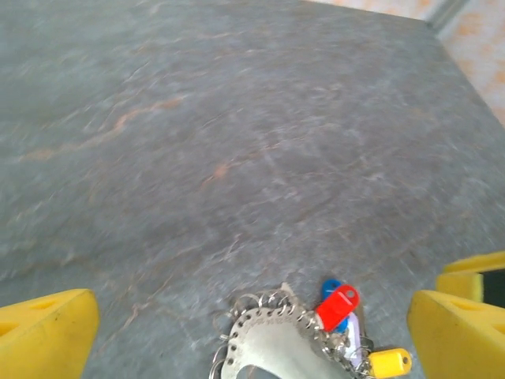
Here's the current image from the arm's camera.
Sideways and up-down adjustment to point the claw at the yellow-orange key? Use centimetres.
right 12.8 cm; down 19.0 cm
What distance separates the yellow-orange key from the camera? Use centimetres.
27.8 cm
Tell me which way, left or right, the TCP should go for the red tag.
right
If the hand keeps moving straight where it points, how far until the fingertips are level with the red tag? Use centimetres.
13.6 cm
